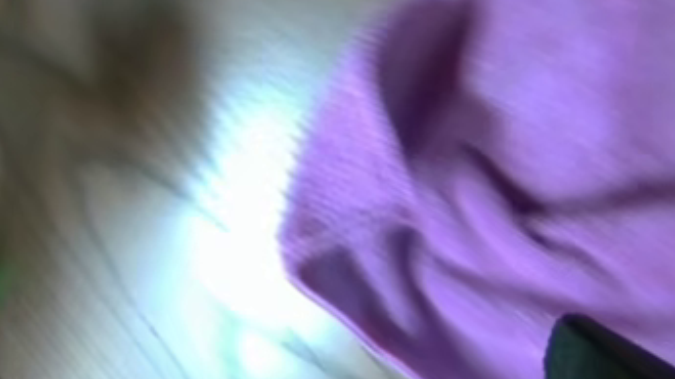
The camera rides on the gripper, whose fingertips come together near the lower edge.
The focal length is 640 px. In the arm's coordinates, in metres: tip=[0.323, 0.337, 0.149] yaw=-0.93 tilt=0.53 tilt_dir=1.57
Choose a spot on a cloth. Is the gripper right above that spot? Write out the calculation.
Cloth: pixel (595, 151)
Spot straight below the gripper: (434, 178)
Offset right in the picture ≈ 0.052 m
Offset up in the picture ≈ 0.013 m
Picture right, in the arm's axes = (cos(yaw), sin(yaw)) = (cos(-0.93), sin(-0.93)) = (0.598, -0.802)
Picture up, in the arm's axes = (-sin(yaw), cos(yaw)) = (0.802, 0.598)
Move = offset right × picture right + offset up × picture up = 0.052 × (0.598, -0.802) + 0.013 × (0.802, 0.598) = (0.042, -0.034) m
Target = tip + move = (0.323, 0.337) + (0.042, -0.034) = (0.365, 0.303) m
Length of the move = √(0.042² + (-0.034)²) = 0.054 m
Lined up (within 0.02 m)? 0.054 ≥ 0.02, so no
